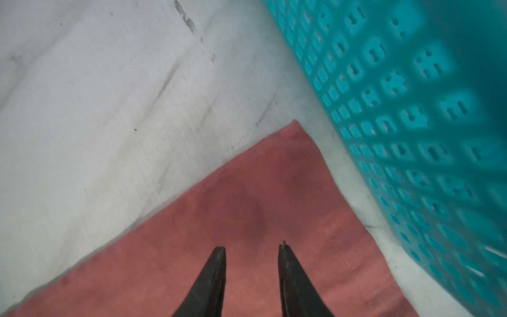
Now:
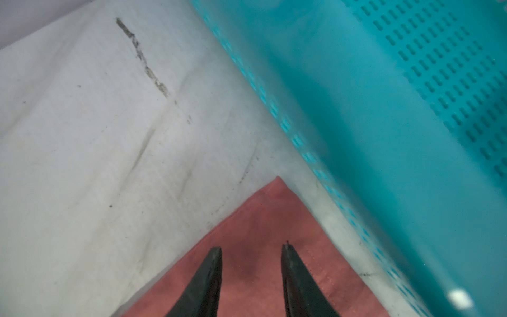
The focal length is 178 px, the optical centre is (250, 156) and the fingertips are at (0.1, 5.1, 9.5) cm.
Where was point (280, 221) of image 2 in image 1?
[292, 163]
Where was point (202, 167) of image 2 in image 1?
[222, 105]
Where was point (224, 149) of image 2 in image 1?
[245, 91]
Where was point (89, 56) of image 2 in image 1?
out of view
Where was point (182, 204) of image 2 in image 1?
[200, 137]
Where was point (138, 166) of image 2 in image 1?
[162, 96]
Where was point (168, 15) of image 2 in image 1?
out of view
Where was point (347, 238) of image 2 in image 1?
[356, 190]
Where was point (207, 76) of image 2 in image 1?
[235, 16]
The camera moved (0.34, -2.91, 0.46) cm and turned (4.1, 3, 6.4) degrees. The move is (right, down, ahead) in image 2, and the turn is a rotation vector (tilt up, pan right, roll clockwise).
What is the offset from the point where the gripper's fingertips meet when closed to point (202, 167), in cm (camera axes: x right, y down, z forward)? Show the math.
Same point in image 1: (222, 105)
Lens distortion: small, but non-square pixels can throw off triangulation
Estimated depth ~ 12.2 cm
Right of the camera = (x - centre x) * depth / focal length = (202 - 250) * 12.2 / 178 = -3.3 cm
Down from the camera = (y - centre y) * depth / focal length = (167 - 156) * 12.2 / 178 = 0.8 cm
Offset = (right, down, depth) - fingertips = (-3.3, 0.8, 12.2) - (0.1, 5.1, 9.5) = (-3.4, -4.3, 2.7) cm
Is that point where the fingertips would close? no
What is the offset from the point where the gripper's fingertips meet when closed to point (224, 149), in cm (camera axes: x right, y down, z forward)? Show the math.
Same point in image 1: (245, 91)
Lens distortion: small, but non-square pixels can throw off triangulation
Estimated depth ~ 12.5 cm
Right of the camera = (x - centre x) * depth / focal length = (224 - 250) * 12.5 / 178 = -1.8 cm
Down from the camera = (y - centre y) * depth / focal length = (149 - 156) * 12.5 / 178 = -0.5 cm
Offset = (right, down, depth) - fingertips = (-1.8, -0.5, 12.5) - (0.1, 5.1, 9.5) = (-1.9, -5.6, 3.0) cm
Is that point where the fingertips would close? no
